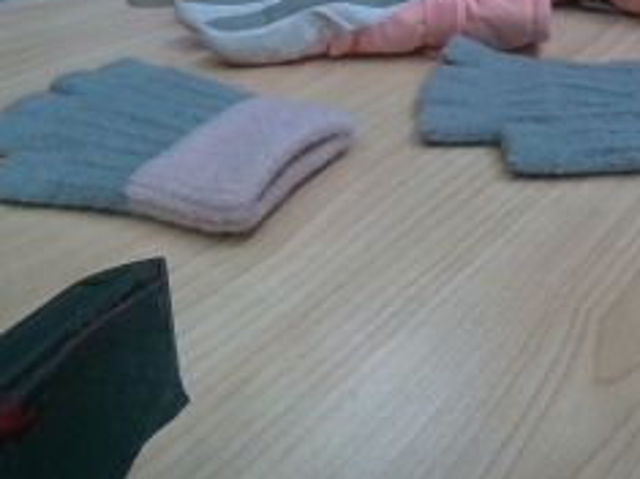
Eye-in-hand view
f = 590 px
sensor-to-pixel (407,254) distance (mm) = 196
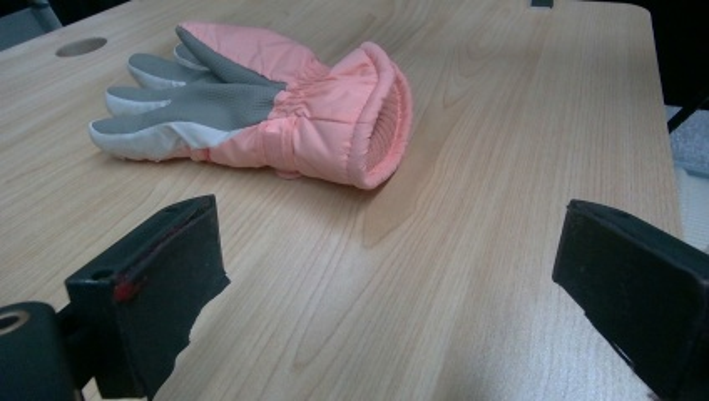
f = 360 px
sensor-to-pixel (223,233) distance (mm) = 180
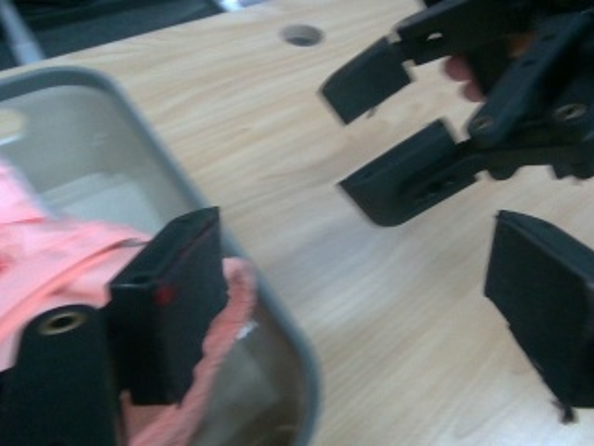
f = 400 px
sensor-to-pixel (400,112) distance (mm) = 394
